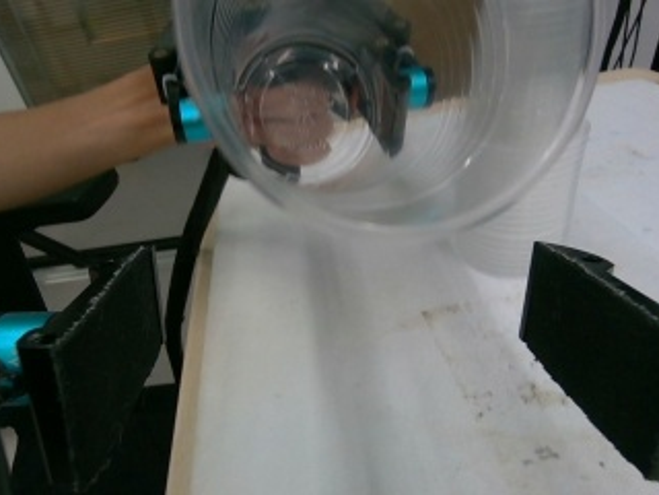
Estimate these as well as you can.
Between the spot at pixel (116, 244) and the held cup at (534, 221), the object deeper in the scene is the spot at pixel (116, 244).
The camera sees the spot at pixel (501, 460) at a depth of 20 centimeters.
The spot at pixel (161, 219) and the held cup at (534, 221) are 177 centimeters apart.
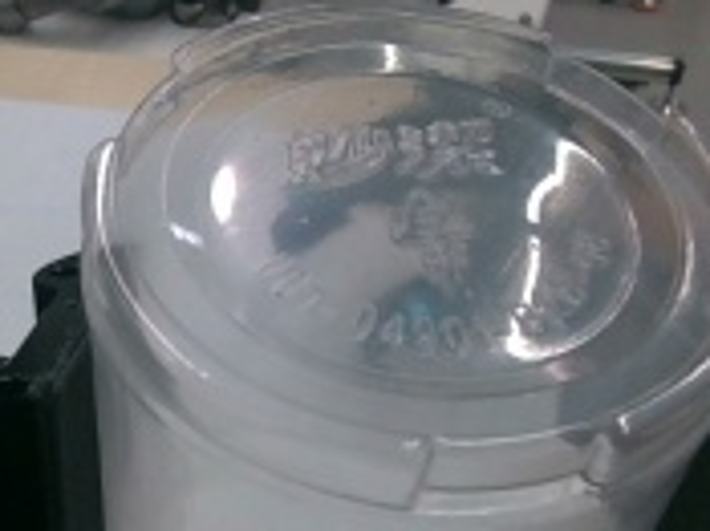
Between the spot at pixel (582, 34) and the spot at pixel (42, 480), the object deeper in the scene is the spot at pixel (582, 34).
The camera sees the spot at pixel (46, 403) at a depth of 7 centimeters.
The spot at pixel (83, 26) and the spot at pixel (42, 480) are 205 centimeters apart.
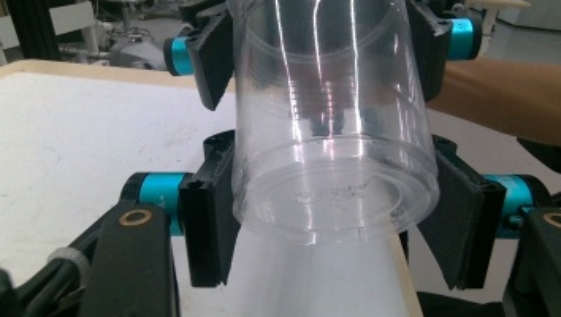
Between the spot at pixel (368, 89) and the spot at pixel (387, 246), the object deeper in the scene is the spot at pixel (387, 246).
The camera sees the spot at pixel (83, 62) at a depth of 222 centimeters.
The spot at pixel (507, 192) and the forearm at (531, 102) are 30 centimeters apart.
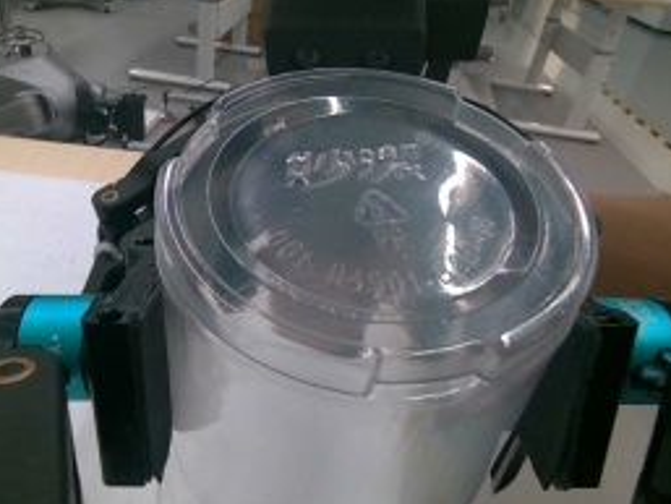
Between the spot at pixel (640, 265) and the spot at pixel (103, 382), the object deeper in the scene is the spot at pixel (640, 265).
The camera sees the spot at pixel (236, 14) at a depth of 278 centimeters.
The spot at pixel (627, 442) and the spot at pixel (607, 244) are 103 centimeters apart.
